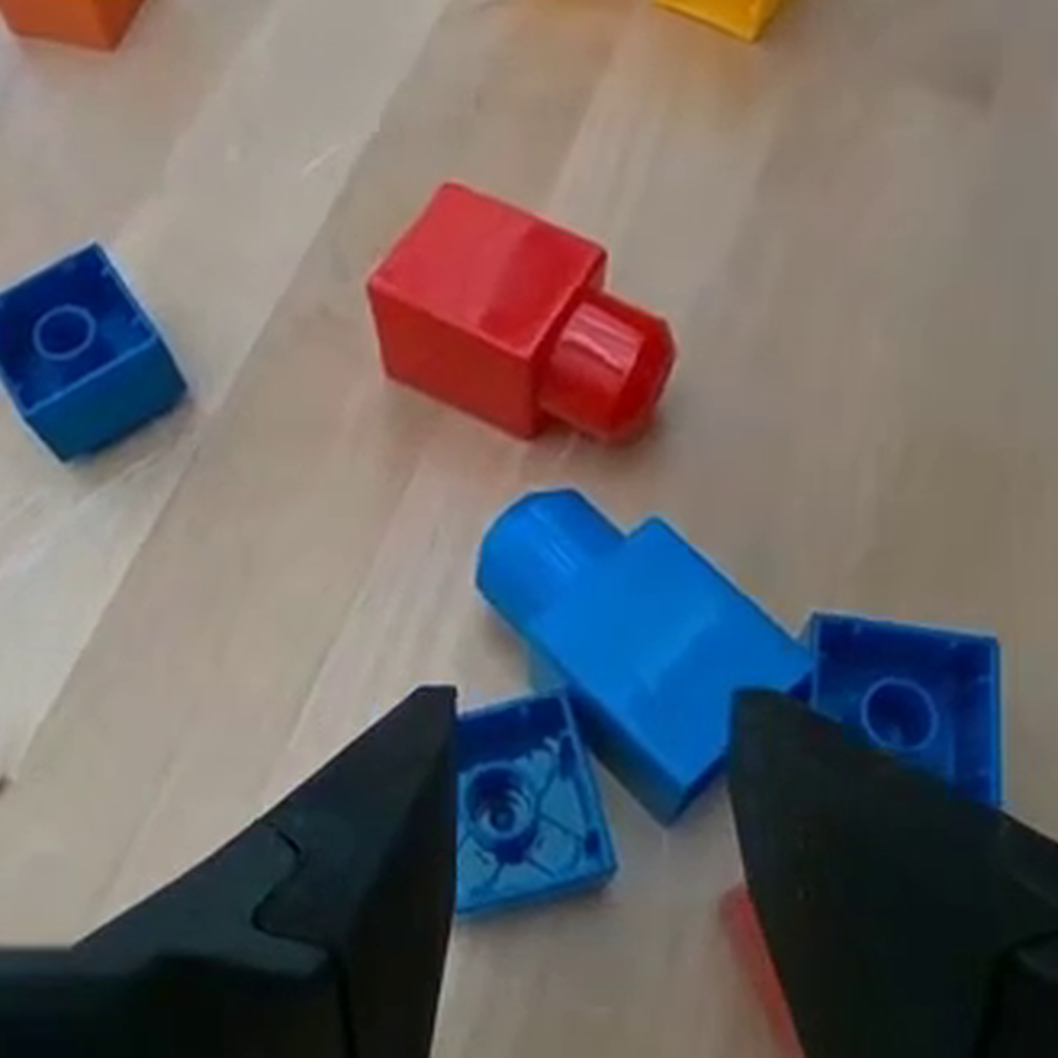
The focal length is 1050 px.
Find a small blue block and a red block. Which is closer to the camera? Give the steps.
Small blue block: at (908, 683), depth ≈ 17.6 cm
Red block: at (506, 332), depth ≈ 19.8 cm
Depths: 17.6 < 19.8
Closer to the camera: small blue block
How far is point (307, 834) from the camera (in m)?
0.07
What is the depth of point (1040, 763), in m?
0.19
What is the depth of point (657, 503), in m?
0.22
